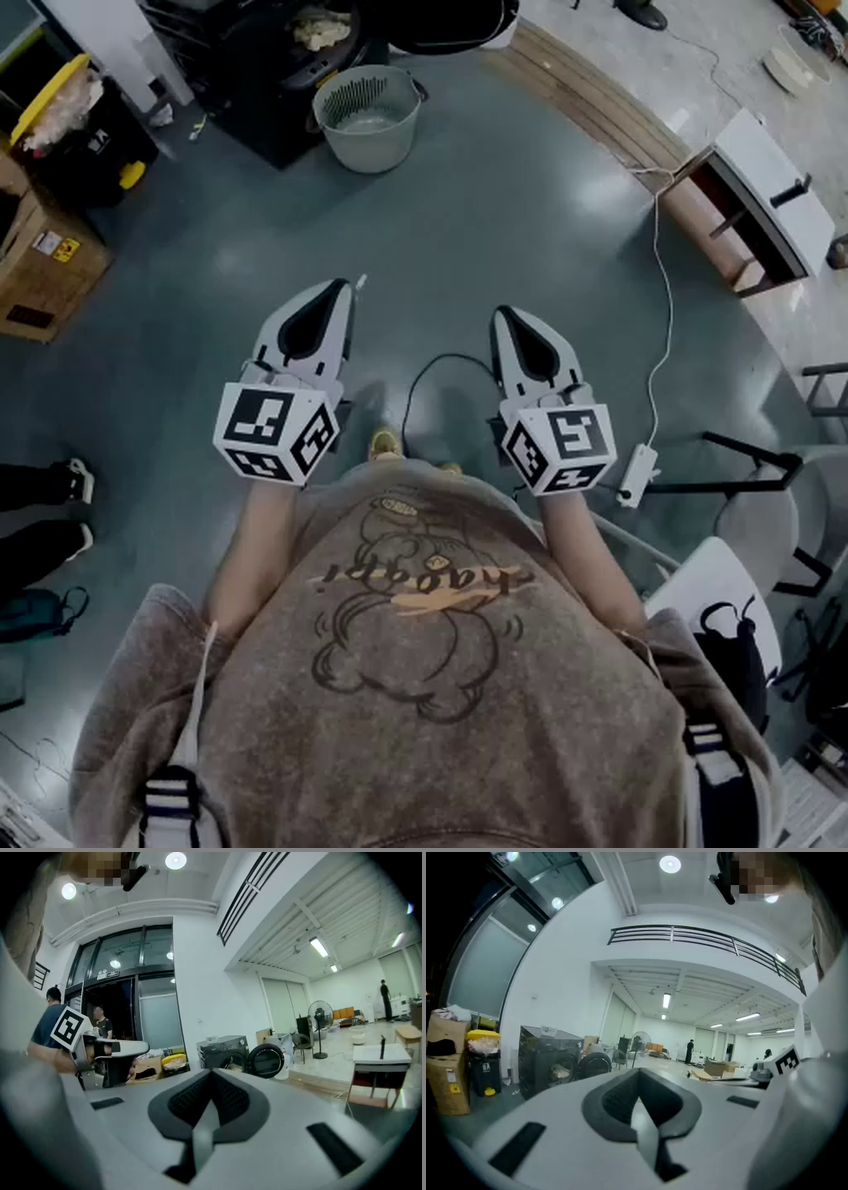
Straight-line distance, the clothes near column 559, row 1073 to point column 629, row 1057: 3.60 m.
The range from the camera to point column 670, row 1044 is 6.03 m.
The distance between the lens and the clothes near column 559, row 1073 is 0.91 m.
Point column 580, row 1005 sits 1.95 m from the camera.
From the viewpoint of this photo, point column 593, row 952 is 1.89 m away.
